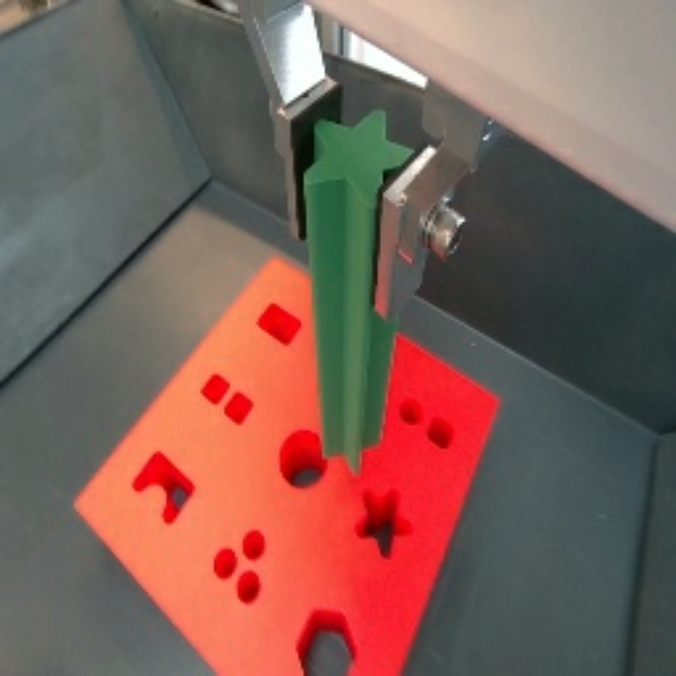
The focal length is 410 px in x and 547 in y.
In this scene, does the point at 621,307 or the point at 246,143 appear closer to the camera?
the point at 621,307

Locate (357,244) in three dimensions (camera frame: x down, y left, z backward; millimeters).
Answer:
(-23, -9, -133)

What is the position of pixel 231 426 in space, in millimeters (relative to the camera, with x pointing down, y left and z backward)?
(51, 76, -316)

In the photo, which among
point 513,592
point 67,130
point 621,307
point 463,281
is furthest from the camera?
point 67,130

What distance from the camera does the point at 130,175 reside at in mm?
481

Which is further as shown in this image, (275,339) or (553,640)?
(275,339)

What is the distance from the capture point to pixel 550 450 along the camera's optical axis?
1.171ft

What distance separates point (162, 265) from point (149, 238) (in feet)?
0.14

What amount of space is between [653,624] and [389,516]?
18.3 centimetres

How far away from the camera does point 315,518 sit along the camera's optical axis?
0.28 metres

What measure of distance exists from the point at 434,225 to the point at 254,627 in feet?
0.73

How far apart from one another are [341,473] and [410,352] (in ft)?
0.33

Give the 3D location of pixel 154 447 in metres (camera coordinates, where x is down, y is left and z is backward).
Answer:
(0.062, 0.132, -0.308)

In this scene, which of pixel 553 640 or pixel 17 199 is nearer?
pixel 553 640

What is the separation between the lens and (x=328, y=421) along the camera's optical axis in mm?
203

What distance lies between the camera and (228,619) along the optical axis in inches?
9.92

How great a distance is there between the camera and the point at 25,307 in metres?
0.41

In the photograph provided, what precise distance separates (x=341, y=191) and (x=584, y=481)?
324 millimetres

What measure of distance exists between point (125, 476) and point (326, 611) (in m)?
0.16

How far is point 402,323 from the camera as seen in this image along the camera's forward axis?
0.43 meters

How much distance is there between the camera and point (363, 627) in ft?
0.82

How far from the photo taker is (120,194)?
473 mm

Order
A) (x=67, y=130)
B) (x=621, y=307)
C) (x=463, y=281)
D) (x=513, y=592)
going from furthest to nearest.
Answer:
1. (x=67, y=130)
2. (x=463, y=281)
3. (x=621, y=307)
4. (x=513, y=592)
